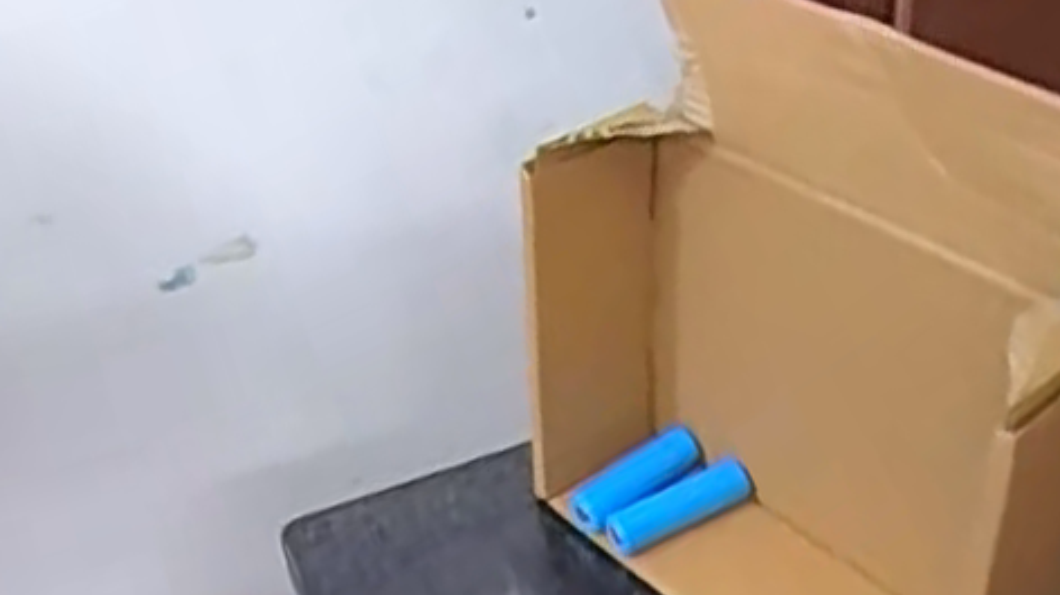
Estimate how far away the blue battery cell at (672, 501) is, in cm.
48.6
